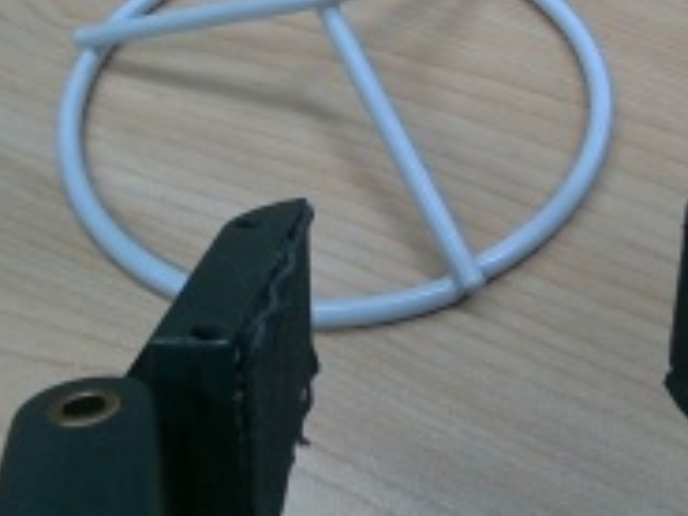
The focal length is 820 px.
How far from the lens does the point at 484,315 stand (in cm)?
16.7

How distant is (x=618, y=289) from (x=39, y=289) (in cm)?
12.3

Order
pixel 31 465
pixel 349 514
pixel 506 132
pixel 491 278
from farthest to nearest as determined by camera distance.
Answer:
1. pixel 506 132
2. pixel 491 278
3. pixel 349 514
4. pixel 31 465

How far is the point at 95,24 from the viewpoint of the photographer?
0.217 metres

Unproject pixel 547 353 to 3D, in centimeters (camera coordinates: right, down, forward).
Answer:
(4.1, 1.9, 16.1)

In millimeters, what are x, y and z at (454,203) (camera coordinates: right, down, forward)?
(26, -12, 184)

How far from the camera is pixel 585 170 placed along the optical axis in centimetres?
18.1

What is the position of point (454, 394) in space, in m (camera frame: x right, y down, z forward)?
(0.022, 0.026, 0.158)

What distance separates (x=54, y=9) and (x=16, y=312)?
0.331 feet

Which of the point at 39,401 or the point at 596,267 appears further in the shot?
the point at 596,267

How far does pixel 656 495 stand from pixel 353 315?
6.6cm

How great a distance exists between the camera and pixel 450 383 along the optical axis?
159 mm

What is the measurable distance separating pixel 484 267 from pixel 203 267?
0.092 m

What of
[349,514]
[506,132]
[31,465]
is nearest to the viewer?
[31,465]

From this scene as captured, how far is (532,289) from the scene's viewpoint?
0.169 m

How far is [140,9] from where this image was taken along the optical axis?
0.228 m

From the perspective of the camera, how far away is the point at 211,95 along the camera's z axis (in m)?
0.210

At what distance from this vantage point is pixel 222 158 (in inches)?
7.80

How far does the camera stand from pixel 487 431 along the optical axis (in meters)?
0.153

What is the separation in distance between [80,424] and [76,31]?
0.562 ft

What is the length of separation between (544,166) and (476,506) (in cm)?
8.2

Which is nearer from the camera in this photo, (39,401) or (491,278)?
(39,401)

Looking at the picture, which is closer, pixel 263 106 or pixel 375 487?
pixel 375 487
